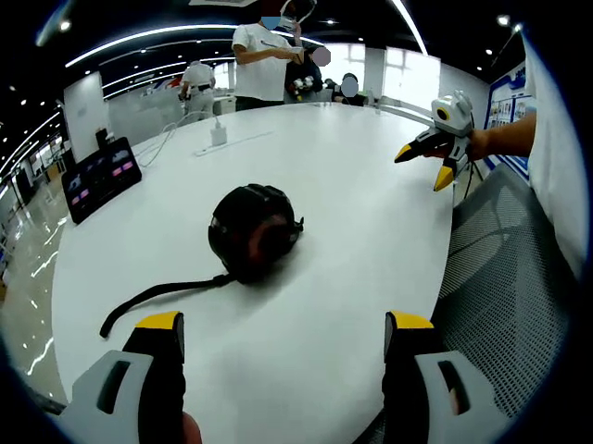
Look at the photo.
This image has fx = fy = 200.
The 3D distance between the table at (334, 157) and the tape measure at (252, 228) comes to 35.6 cm.
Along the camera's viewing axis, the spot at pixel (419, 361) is 5.5 cm out.
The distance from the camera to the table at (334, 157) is 44.0 cm.
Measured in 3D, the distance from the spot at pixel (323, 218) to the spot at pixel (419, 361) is 22.4 cm.
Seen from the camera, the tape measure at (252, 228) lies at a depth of 15.2 cm.
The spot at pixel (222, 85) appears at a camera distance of 464.2 cm.
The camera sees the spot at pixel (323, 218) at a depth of 26.8 cm.
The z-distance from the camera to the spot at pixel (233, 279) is 19.1 cm.
